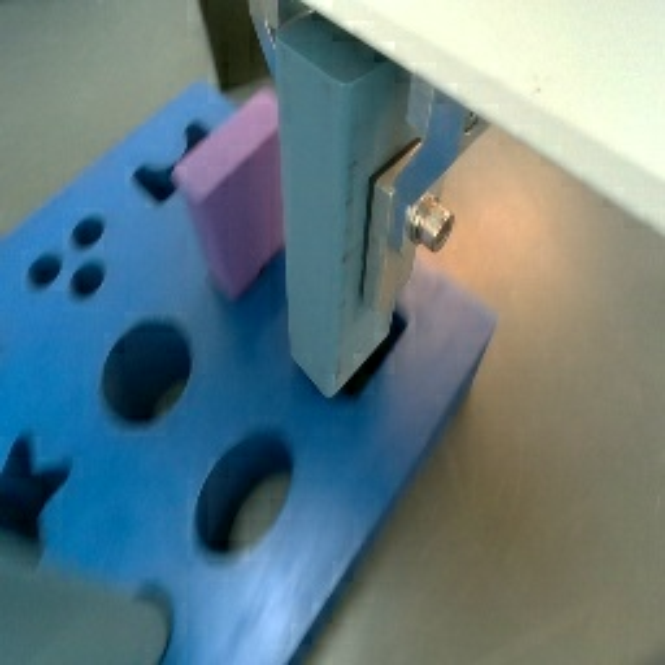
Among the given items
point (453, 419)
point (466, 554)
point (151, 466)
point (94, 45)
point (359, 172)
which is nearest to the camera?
point (359, 172)

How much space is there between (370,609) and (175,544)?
91 millimetres

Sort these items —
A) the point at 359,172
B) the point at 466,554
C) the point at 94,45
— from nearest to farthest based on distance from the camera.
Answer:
the point at 359,172 < the point at 466,554 < the point at 94,45

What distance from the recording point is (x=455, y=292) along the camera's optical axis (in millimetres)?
195

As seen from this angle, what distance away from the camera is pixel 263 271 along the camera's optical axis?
8.10 inches

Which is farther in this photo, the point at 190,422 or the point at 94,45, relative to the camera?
the point at 94,45

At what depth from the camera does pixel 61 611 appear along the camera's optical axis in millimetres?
92

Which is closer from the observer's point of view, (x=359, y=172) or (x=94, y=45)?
(x=359, y=172)

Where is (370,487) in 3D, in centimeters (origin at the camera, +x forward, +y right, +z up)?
(16.0, 1.8, -4.5)

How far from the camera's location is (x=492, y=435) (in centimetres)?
21.7

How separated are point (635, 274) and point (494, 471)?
0.14 meters

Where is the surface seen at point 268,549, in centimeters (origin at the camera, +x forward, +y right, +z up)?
(15.3, -2.1, -6.1)

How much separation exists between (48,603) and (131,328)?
0.402 ft

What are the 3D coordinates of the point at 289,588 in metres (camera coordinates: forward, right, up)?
(0.148, -0.013, -0.069)

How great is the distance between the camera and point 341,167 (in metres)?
0.11

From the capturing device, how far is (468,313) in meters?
0.19

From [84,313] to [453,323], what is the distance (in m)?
0.18

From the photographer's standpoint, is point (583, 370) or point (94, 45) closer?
point (583, 370)

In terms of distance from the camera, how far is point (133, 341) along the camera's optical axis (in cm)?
20.1

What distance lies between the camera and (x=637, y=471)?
0.672ft

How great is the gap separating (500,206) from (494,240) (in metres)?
0.02

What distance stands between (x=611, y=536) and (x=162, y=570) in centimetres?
20.4

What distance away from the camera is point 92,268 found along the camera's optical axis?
217mm
